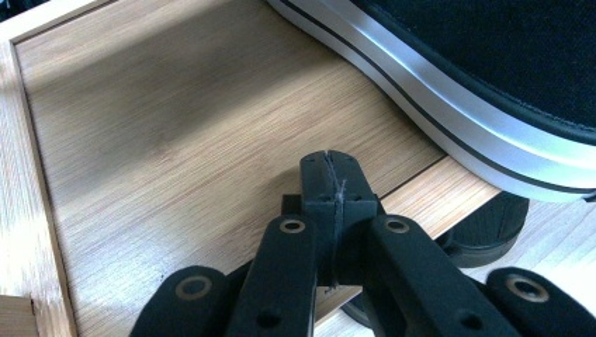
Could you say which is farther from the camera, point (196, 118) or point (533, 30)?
point (196, 118)

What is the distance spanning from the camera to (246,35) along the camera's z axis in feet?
0.52

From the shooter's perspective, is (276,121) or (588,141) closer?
(588,141)

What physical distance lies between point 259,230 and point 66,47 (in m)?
0.16

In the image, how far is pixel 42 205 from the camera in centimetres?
11.7

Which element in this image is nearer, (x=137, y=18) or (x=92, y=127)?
(x=92, y=127)

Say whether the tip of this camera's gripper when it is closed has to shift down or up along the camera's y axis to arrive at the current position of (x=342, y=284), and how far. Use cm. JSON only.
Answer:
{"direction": "down", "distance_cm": 2.3}

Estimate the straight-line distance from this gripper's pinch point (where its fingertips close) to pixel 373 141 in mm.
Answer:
28

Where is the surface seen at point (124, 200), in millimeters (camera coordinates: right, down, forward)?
(-69, 12, 120)

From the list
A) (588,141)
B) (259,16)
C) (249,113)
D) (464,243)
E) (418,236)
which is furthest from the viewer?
(464,243)

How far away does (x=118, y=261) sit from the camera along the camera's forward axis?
109mm

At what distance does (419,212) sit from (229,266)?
67 mm

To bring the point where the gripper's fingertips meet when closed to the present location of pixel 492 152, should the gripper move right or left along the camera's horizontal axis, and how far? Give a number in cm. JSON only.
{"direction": "right", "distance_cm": 5.4}

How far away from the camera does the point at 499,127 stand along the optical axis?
0.10 metres

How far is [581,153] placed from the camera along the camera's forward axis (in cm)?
8.9

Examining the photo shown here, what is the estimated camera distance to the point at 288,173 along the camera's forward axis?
11.9 cm

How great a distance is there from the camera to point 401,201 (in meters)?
0.10

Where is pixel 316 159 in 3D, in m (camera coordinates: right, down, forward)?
(0.006, -0.003, 0.095)

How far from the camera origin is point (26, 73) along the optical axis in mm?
160

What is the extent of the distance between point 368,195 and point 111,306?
0.306 ft

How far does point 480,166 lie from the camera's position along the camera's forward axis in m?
0.10

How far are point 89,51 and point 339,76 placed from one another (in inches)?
5.37

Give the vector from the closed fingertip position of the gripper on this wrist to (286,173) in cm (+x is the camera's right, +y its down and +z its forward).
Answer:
(-1.4, -0.6, 0.5)

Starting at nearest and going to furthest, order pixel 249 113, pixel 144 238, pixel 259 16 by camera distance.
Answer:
1. pixel 144 238
2. pixel 249 113
3. pixel 259 16

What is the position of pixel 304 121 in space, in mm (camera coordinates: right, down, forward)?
(3, -20, 129)

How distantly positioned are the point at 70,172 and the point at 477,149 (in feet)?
0.52

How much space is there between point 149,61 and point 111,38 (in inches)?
1.31
